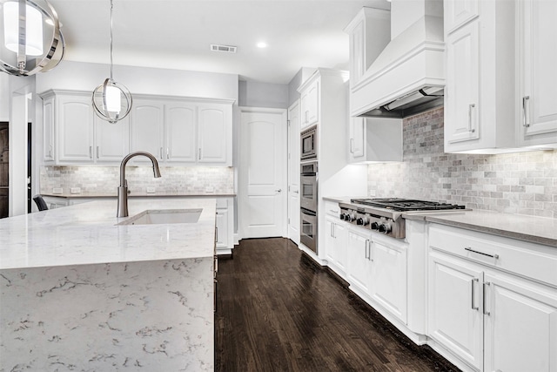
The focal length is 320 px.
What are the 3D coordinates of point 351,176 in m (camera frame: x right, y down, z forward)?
(0.92, -0.12, 4.11)

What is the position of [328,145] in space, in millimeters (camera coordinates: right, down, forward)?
(620, -496, 4016)

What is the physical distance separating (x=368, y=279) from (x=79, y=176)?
4.40 m

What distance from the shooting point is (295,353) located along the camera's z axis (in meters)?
2.07

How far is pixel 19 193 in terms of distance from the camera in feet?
17.0

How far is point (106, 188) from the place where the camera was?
4.92m

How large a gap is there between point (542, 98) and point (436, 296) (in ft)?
4.09

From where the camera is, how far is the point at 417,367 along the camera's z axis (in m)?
1.91

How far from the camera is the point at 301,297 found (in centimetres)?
303

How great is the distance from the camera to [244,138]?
222 inches

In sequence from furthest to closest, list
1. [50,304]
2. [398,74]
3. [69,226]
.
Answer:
[398,74]
[69,226]
[50,304]

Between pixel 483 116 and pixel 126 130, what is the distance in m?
4.36

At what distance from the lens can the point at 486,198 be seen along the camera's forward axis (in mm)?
2350

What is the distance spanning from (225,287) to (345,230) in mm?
1343

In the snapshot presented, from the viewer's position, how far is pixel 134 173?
4977 mm

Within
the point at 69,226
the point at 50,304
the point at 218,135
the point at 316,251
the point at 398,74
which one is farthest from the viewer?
the point at 218,135

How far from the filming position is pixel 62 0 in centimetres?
310

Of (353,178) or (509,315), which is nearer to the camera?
(509,315)

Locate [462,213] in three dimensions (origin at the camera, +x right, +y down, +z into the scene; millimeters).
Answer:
(1247, 189, 2197)

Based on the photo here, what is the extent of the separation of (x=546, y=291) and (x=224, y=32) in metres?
3.73

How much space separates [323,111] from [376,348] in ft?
8.98

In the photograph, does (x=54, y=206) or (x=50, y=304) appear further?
(x=54, y=206)

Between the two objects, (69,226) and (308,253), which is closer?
(69,226)
